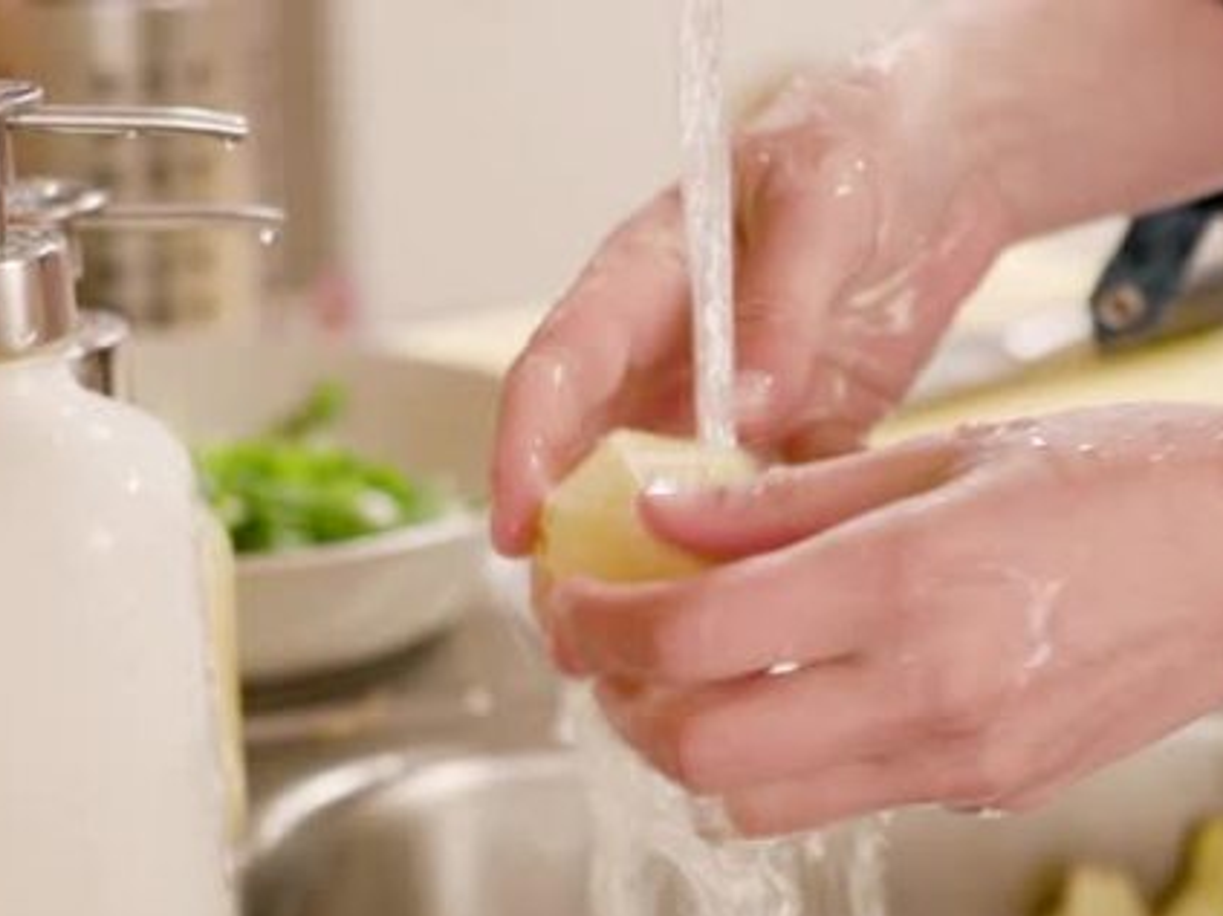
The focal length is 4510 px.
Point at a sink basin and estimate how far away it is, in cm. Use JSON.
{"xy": [964, 891], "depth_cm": 112.3}
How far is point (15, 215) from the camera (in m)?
0.89
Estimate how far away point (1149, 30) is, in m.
1.04
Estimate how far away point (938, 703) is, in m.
0.82
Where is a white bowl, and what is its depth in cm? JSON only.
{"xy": [374, 423], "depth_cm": 125.7}
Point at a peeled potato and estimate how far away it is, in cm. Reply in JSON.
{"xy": [611, 507], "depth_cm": 87.2}
